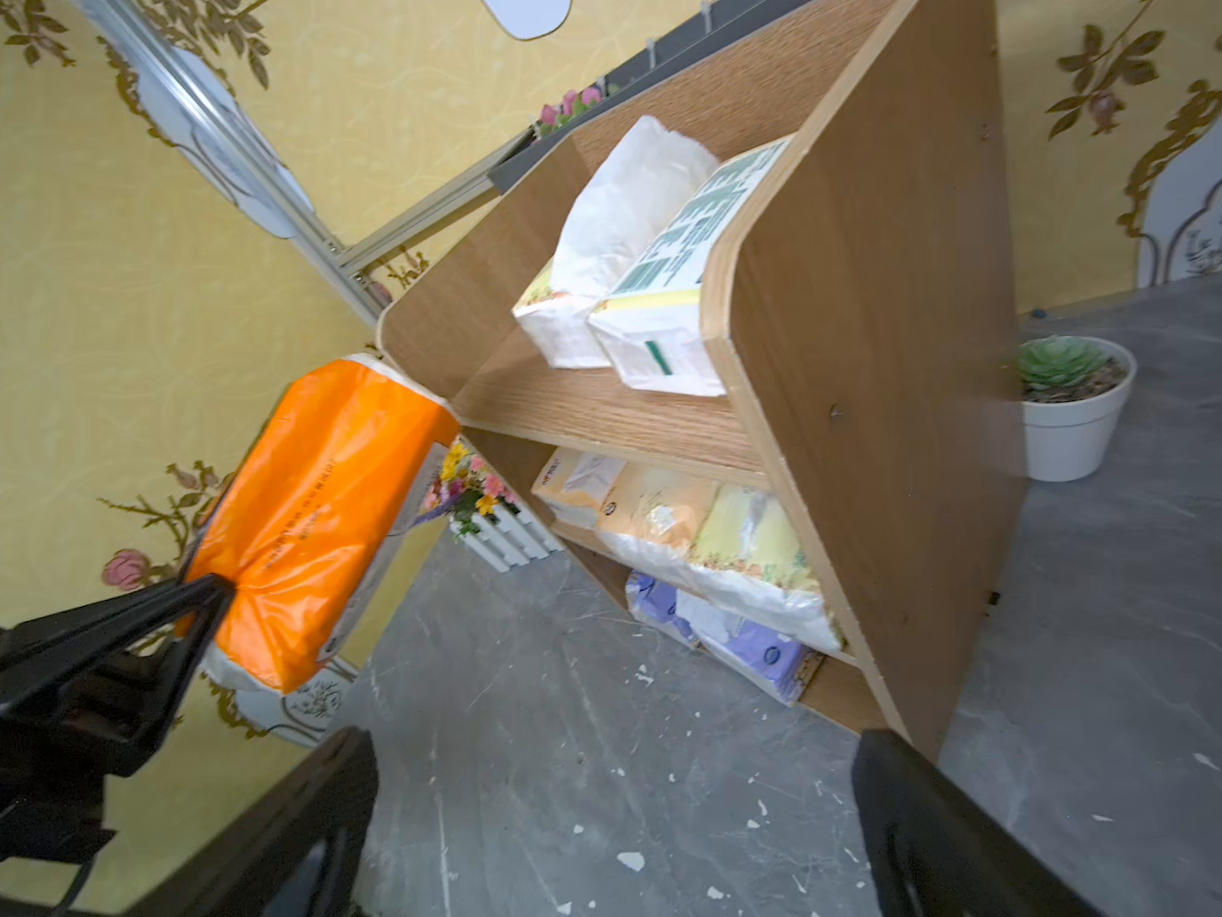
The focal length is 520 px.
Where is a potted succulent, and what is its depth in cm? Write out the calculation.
Location: (1075, 371)
Edge pixels: (1078, 336), (1078, 478)
Apparent size = 478 - 336 = 142 px
True size ≈ 11.2 cm
Depth = focal length * true size / apparent size = 520 * 11.2 / 142 = 41.0 cm
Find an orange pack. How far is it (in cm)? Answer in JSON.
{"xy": [342, 463], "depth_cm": 25.7}
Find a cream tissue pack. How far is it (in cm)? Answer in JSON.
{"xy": [658, 163], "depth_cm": 29.1}
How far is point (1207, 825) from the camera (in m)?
0.296
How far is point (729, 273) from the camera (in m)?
0.151
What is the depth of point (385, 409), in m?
0.262
